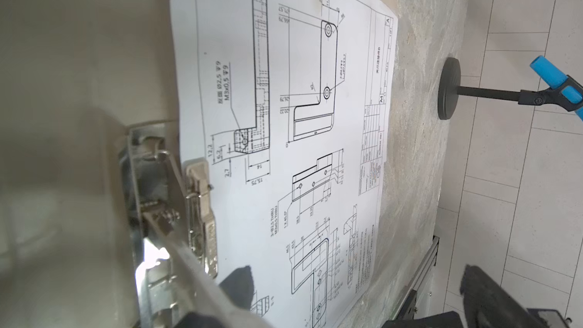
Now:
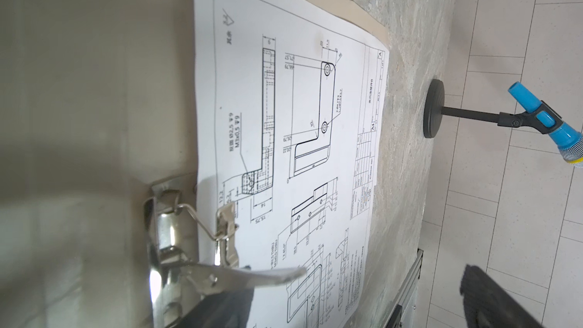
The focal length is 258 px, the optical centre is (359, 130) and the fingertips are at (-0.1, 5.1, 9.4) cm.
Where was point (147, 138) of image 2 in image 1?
[122, 76]
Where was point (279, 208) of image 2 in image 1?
[278, 172]
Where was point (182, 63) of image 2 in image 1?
out of view
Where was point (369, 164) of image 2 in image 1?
[378, 138]
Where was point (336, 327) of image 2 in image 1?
[346, 305]
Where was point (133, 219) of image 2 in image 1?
[109, 162]
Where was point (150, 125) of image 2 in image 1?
[124, 63]
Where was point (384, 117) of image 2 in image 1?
[394, 91]
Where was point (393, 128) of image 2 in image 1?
[405, 104]
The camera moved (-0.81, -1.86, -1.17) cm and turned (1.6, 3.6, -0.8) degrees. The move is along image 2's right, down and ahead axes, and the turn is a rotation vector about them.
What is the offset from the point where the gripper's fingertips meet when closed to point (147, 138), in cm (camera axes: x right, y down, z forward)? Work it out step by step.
Match in image 1: (122, 76)
Lens distortion: small
Corrected for the turn = (122, 76) rotated by (-1.6, -3.6, 0.8) degrees = (93, 77)
Disparity in y = 77 - 138 = -61 px
Pixels from centre = 77 - 130 = -53 px
Depth = (focal length * move down - pixels from centre * move ahead) / disparity = (258 * (-1.86) - (-53) * (-1.17)) / (-61) = (-479.88 - 62.01) / (-61) = -541.89 / (-61) = 8.9 cm
Right of the camera = (x - centre x) * depth / focal length = (147 - 359) * 8.9 / 258 = -7.3 cm
Down from the camera = (y - centre y) * depth / focal length = (138 - 130) * 8.9 / 258 = 0.3 cm
From the fingertips = (right, down, depth) - fingertips = (-7.3, 0.3, 8.9) - (-0.1, 5.1, 9.4) = (-7.2, -4.8, -0.5) cm
Would closing now pinch that exact spot? no
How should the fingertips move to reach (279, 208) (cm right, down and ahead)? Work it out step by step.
Match in image 1: (278, 172)
Lens distortion: small, but non-square pixels can throw off triangulation
Depth by eye ~ 16.3 cm
Right of the camera ~ -5.0 cm
Down from the camera ~ 4.6 cm
From the fingertips = (right, down, depth) - fingertips = (-5.0, 4.6, 16.3) - (-0.1, 5.1, 9.4) = (-4.9, -0.5, 6.9) cm
Would closing now pinch that exact spot? no
